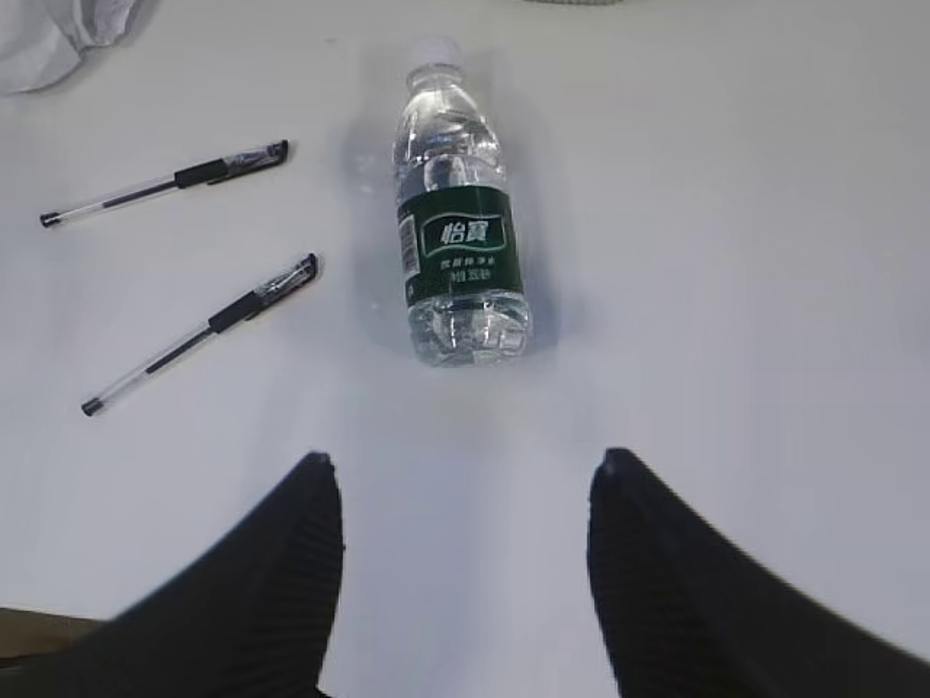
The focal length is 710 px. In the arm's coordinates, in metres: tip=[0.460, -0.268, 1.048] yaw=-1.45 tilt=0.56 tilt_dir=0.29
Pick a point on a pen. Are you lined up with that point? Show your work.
Pen: pixel (272, 291)
Going straight down, the gripper lands at: (503, 428)
Error right in the picture ≈ -0.128 m
Error up in the picture ≈ 0.076 m
Picture right, in the arm's axes = (cos(yaw), sin(yaw)) = (cos(-1.45), sin(-1.45)) = (0.121, -0.993)
Picture up, in the arm's axes = (-sin(yaw), cos(yaw)) = (0.993, 0.121)
Move = error right × picture right + error up × picture up = -0.128 × (0.121, -0.993) + 0.076 × (0.993, 0.121) = (0.060, 0.136) m
New position = tip + move = (0.460, -0.268) + (0.060, 0.136) = (0.520, -0.132) m
Distance to move = √(0.060² + 0.136²) = 0.149 m
Lined up (within 0.02 m)? 0.149 ≥ 0.02, so no
